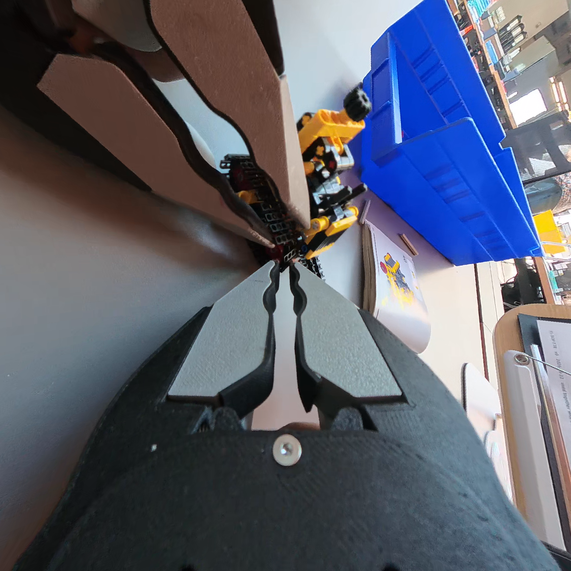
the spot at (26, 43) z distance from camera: 3 inches
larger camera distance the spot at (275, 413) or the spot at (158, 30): the spot at (275, 413)
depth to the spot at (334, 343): 3 inches
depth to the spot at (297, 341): 3 inches
